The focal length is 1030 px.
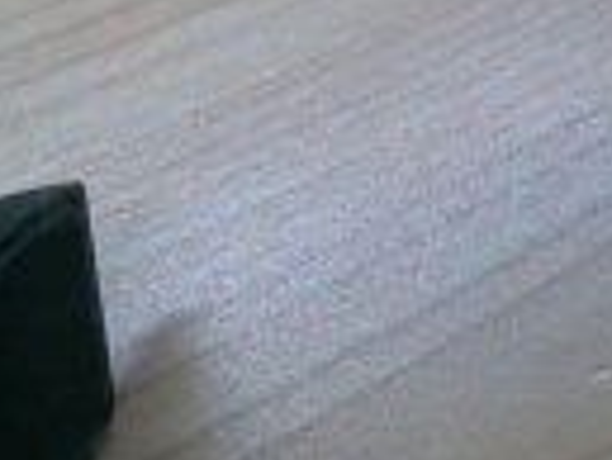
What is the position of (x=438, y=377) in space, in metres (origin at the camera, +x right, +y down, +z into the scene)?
(0.015, 0.016, 0.113)

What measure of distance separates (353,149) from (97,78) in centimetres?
3.4

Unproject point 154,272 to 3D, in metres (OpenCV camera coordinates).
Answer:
(-0.017, 0.005, 0.122)

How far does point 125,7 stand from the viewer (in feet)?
0.451

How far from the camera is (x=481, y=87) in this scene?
125 mm

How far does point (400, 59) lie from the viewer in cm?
12.9

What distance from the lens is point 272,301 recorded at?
0.119 meters

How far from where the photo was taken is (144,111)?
131 millimetres

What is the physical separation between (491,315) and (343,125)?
0.030 m

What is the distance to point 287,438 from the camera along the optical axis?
0.371ft

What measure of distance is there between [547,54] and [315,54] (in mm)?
29

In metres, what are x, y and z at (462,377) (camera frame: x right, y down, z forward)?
(0.017, 0.016, 0.112)

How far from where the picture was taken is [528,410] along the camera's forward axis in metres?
0.110

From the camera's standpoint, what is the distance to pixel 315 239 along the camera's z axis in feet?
0.398

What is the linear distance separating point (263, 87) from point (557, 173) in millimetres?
38

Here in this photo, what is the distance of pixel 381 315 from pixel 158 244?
0.027 metres

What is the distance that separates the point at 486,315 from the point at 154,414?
0.037 meters

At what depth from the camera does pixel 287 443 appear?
0.370ft
